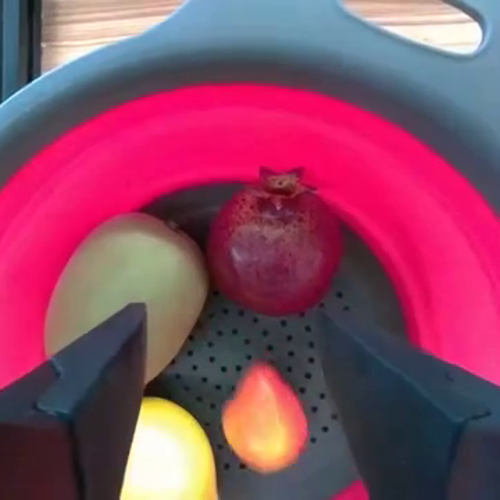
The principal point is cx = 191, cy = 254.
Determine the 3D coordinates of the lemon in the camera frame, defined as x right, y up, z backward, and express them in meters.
[-0.011, -0.072, -0.163]
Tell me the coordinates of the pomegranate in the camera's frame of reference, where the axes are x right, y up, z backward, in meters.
[0.028, 0.000, -0.150]
